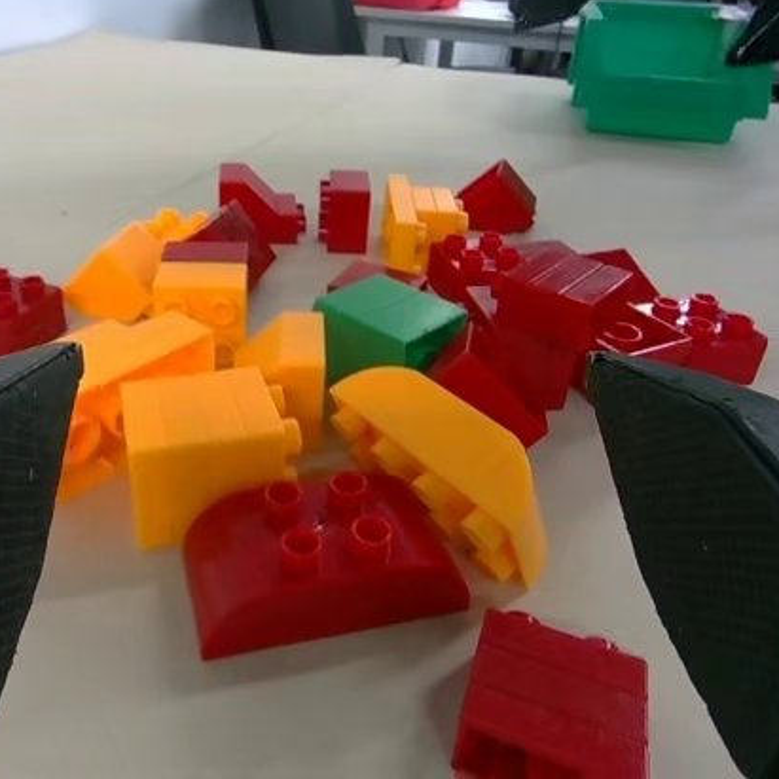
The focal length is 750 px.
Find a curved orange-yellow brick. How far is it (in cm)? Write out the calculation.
Location: (444, 461)
Edges: (354, 376), (544, 544)
Size in pixels = sqrt((544 - 354)^2 + (544 - 376)^2) = 254 px
Actual size ≈ 5.8 cm
Distance from the camera = focal length * actual size / size in pixels = 750 * 5.8 / 254 = 17.1 cm
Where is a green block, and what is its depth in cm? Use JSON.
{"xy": [389, 326], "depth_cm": 21.2}
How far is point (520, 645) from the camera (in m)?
0.133
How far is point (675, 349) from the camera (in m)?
0.220
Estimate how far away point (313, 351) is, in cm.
20.2
